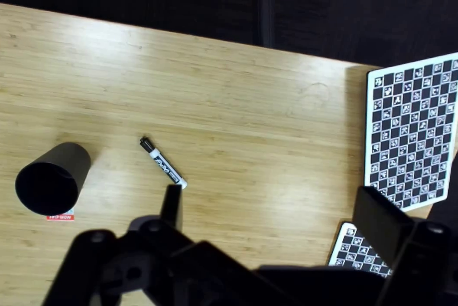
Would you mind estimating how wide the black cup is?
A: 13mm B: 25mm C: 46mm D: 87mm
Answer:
D: 87mm
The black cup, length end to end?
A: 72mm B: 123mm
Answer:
B: 123mm
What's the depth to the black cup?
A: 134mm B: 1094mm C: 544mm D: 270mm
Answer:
C: 544mm
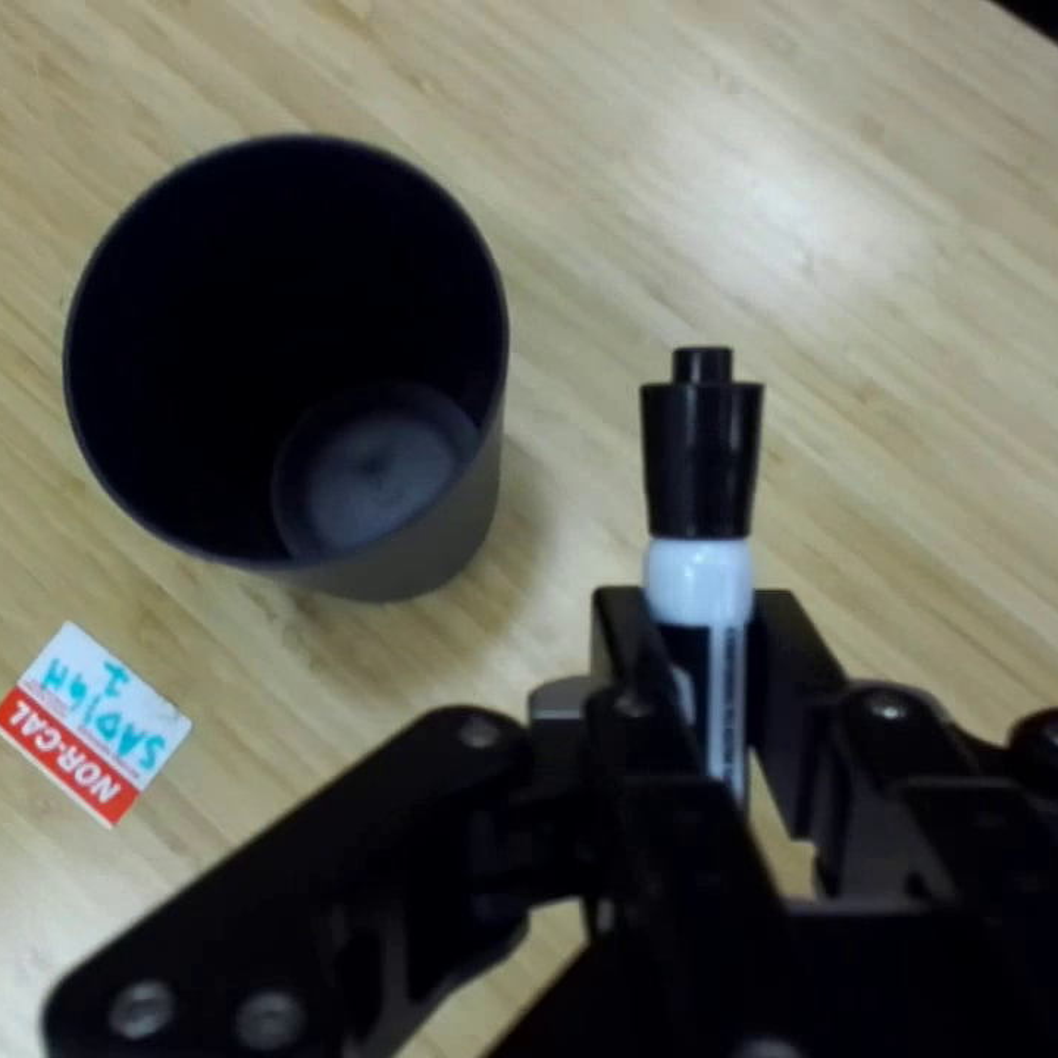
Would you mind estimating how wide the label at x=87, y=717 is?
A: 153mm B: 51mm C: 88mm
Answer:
B: 51mm
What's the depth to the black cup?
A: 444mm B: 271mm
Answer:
B: 271mm
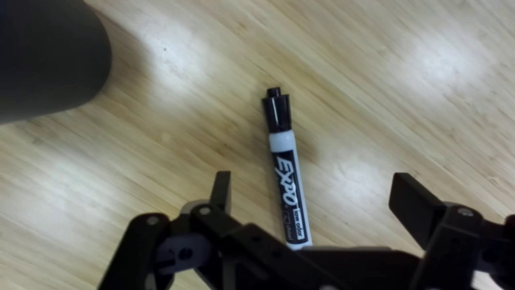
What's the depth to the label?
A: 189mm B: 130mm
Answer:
A: 189mm
